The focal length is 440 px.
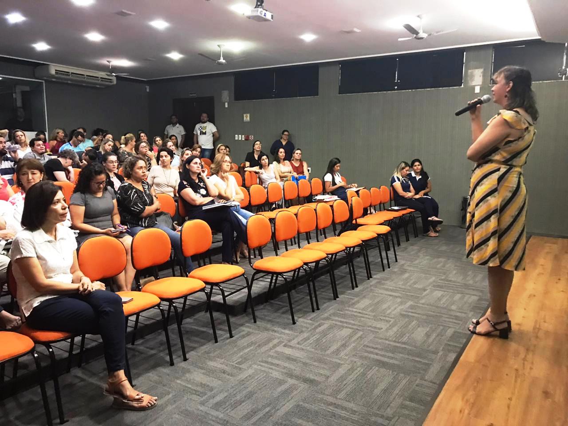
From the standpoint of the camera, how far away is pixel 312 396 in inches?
97.6

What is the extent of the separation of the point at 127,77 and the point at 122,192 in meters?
8.33

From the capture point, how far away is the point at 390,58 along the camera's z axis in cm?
824

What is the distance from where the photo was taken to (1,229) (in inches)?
136

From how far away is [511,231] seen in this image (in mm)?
2705

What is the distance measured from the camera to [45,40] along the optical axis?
7137 mm

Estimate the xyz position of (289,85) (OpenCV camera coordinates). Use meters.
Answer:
(0.11, -2.79, 9.56)

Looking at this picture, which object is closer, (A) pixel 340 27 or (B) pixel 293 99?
(A) pixel 340 27

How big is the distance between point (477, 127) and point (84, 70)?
9.32 m

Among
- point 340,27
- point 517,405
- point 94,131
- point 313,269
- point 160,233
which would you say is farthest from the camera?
point 94,131

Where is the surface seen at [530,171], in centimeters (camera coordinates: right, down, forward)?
(412, -69, 730)

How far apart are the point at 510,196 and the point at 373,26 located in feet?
14.5

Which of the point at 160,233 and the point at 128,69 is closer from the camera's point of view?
the point at 160,233

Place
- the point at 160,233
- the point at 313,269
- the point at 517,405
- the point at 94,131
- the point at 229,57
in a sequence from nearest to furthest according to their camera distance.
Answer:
the point at 517,405 → the point at 160,233 → the point at 313,269 → the point at 229,57 → the point at 94,131

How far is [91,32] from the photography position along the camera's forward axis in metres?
6.57

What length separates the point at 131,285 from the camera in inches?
138

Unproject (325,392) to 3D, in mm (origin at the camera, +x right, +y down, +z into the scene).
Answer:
(237, 1036, 2525)

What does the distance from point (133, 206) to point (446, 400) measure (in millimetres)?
2991

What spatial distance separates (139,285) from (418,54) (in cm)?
667

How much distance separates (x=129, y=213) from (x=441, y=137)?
603cm

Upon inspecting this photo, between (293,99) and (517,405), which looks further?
(293,99)

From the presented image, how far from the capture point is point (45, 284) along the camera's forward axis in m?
2.31

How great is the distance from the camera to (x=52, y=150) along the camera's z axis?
8.38m
